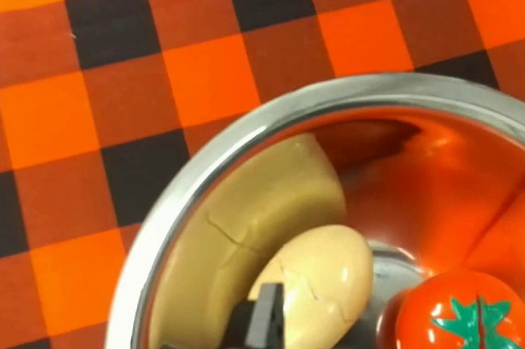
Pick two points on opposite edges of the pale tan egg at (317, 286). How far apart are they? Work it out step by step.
True size ≈ 4.5 cm
Endpoints: (290, 239), (344, 334)
Size in pixels = √((344 - 290)² + (334 - 239)²) = 109 px
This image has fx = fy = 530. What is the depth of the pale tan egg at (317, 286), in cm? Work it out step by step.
Distance from the camera = focal length · true size / size in pixels = 530 · 4.5 / 109 = 21.9 cm
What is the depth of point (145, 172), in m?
0.264
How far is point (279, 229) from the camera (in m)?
0.231
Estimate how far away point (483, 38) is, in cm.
28.7
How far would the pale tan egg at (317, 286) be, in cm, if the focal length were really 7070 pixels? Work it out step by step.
Distance from the camera = focal length · true size / size in pixels = 7070 · 4.5 / 109 = 291.9 cm
